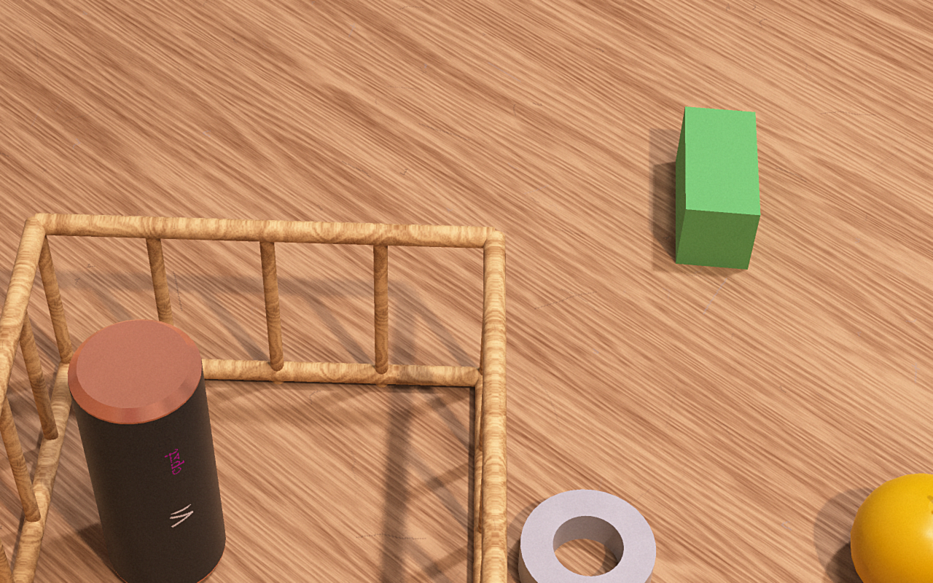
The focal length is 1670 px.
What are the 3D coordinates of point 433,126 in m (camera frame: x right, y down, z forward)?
(-0.019, -0.095, 0.956)

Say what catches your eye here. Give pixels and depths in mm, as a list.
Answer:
- can (149, 450): 664 mm

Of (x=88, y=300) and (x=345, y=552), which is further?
(x=88, y=300)

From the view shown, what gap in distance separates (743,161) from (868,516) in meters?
0.228

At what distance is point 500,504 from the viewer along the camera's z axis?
651 mm

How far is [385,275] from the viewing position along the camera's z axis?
76.8cm

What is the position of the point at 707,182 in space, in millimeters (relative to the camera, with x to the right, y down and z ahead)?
(126, -57, 873)

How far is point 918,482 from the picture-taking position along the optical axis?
0.734 m

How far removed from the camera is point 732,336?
0.858 metres

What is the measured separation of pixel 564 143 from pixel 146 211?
23.8 centimetres

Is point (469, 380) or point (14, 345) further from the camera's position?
point (469, 380)

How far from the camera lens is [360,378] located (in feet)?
2.696

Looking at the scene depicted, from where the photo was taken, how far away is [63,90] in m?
0.966

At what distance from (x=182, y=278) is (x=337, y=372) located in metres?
0.110

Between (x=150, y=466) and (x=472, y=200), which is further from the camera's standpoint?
(x=472, y=200)

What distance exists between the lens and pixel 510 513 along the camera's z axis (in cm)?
78.2

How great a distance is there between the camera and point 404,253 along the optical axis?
2.919 feet

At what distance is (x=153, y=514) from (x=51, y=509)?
0.101 m
